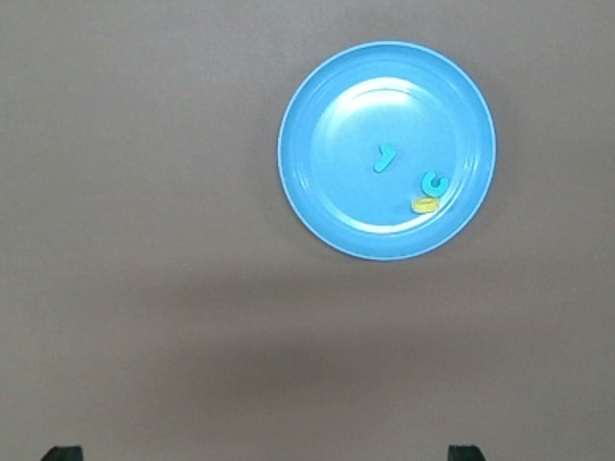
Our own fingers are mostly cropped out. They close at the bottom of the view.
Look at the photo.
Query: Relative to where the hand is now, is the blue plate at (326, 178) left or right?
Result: I'm going with right.
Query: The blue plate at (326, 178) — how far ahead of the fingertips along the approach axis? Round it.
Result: The blue plate at (326, 178): 42 cm.
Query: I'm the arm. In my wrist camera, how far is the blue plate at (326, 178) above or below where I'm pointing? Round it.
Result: That's 7 cm up, gripper frame.
